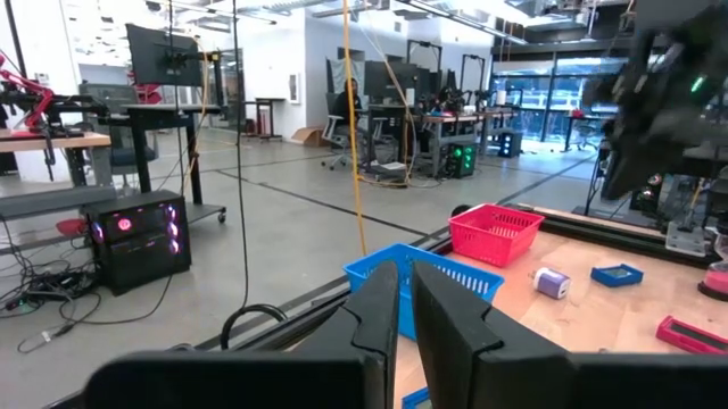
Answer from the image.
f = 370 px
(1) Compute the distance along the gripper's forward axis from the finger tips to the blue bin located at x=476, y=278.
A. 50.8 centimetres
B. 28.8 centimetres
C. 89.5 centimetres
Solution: B.
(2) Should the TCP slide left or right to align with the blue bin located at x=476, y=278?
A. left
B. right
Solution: B.
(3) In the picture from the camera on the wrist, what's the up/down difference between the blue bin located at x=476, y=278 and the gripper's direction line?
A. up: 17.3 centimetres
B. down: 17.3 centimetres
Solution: B.
